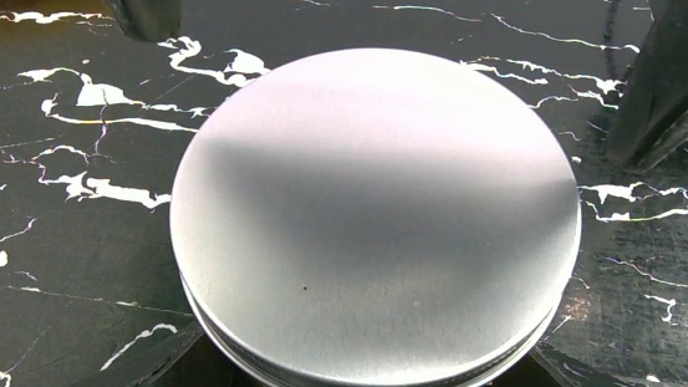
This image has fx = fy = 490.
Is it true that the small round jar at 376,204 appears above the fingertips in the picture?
yes

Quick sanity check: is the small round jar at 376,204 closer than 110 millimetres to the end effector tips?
yes

